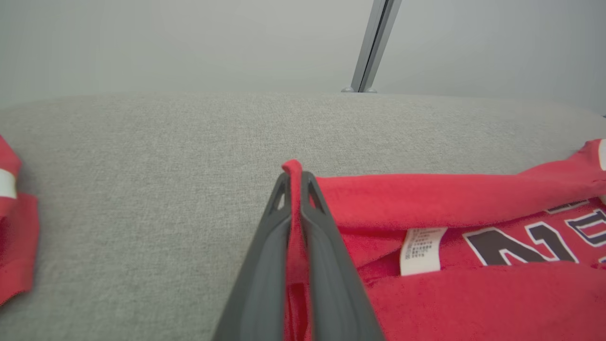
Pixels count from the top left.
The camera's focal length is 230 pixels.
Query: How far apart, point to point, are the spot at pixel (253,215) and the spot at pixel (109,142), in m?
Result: Roughly 0.161 metres
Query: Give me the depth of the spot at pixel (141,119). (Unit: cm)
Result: Roughly 24.1 centimetres
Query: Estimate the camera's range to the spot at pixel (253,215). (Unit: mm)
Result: Roughly 161 millimetres
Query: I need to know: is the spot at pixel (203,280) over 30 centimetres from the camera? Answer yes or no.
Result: No
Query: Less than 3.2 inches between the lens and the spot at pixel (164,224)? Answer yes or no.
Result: No
